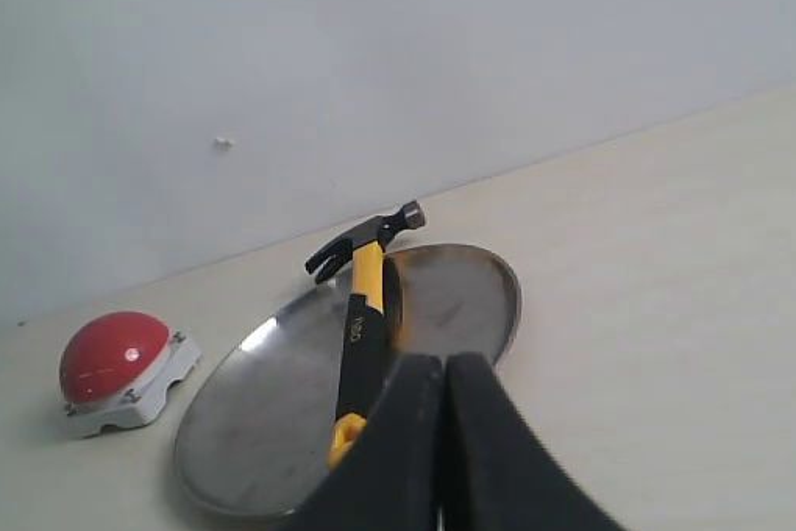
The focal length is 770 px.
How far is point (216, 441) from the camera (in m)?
0.531
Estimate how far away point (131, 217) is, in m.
0.839
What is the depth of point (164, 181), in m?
0.805
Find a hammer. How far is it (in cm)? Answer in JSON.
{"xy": [364, 242], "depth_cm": 62.5}
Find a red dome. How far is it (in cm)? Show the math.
Location: (117, 344)
Edge pixels: (81, 328), (133, 380)
Apparent size = sqrt((133 - 81)^2 + (380 - 328)^2) = 74 px
Actual size: about 5.9 cm
Distance = focal length * actual size / apparent size = 770 * 5.9 / 74 = 61.4 cm
